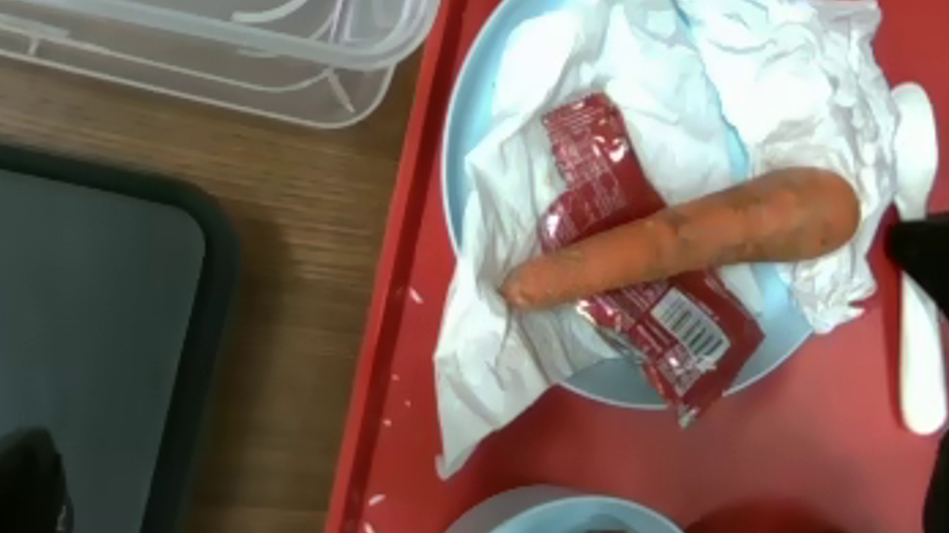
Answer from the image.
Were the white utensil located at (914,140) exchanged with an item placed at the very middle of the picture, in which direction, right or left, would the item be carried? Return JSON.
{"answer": "right"}
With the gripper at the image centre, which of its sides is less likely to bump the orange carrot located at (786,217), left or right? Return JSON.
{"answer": "left"}
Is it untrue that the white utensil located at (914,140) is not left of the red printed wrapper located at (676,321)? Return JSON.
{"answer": "no"}
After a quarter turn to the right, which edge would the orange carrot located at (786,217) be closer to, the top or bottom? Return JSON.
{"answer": "bottom"}
